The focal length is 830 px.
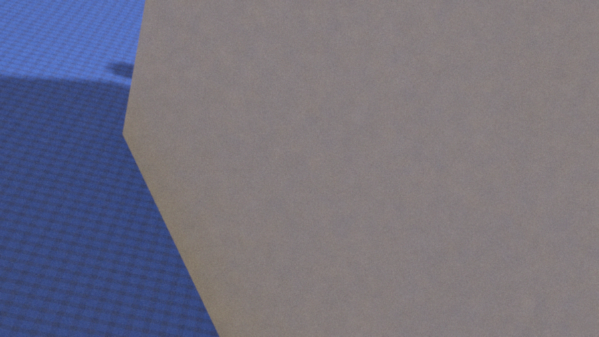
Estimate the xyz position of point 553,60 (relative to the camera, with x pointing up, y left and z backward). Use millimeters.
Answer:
(34, -79, -259)

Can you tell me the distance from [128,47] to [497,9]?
24.36 inches

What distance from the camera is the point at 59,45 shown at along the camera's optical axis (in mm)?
808

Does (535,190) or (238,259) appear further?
(238,259)

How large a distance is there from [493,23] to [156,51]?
36.9 cm

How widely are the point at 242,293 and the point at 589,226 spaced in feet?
0.847

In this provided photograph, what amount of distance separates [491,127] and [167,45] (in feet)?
1.144

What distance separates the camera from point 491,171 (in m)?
0.284

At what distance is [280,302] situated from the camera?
0.426 metres

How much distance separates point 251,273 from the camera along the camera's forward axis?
459mm

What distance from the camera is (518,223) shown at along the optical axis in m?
0.272

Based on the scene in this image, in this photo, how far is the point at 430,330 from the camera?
0.314 metres

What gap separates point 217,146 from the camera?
502 mm

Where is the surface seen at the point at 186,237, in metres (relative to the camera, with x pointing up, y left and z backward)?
(-0.046, 0.075, -0.549)

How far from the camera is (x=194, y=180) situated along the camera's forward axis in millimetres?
536

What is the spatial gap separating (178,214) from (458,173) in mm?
299

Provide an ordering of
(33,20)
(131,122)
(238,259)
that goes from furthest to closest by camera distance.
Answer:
(33,20)
(131,122)
(238,259)

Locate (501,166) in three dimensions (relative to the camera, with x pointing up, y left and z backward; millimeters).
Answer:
(1, -68, -280)

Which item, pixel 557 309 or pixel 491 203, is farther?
pixel 491 203

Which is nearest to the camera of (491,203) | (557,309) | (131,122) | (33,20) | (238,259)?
(557,309)

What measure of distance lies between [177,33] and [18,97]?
0.659ft

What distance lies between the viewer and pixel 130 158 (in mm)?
655
